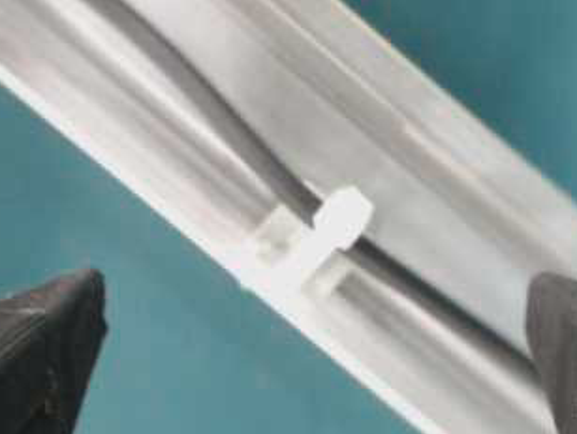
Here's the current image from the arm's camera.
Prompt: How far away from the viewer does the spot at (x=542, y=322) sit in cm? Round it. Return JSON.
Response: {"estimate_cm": 15}

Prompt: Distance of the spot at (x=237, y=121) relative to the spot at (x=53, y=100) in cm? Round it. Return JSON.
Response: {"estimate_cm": 4}

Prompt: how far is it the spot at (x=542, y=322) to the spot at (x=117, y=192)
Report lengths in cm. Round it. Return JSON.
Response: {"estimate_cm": 15}

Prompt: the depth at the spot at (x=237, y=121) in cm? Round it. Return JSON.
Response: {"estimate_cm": 27}

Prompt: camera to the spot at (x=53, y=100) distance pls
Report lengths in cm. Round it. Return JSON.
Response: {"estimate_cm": 26}

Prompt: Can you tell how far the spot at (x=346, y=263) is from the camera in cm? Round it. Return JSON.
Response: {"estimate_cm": 27}

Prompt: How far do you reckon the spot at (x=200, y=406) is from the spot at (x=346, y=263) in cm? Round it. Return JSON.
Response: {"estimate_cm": 5}

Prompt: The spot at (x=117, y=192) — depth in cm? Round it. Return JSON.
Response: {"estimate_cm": 29}

